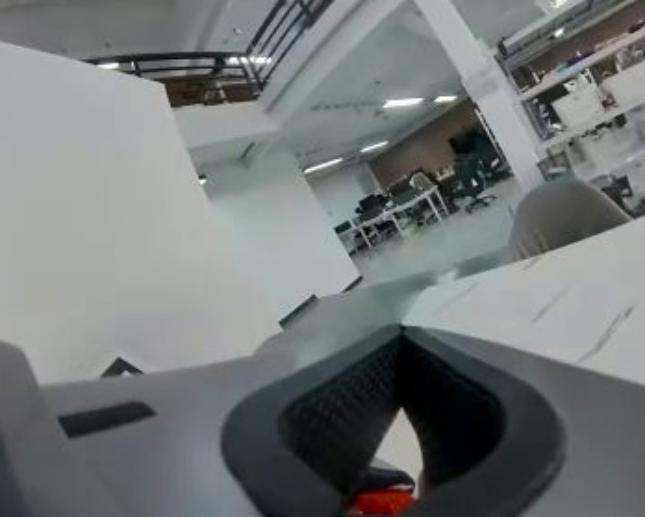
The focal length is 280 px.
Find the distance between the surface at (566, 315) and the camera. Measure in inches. About 12.2 in.
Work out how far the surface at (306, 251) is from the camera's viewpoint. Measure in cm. About 475.5 cm.
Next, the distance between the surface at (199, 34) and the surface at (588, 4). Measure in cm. About 561.4 cm.
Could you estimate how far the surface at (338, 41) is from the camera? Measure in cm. About 218.3 cm.
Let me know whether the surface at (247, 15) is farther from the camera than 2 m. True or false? True.
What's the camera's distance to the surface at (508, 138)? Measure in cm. About 157.2 cm.
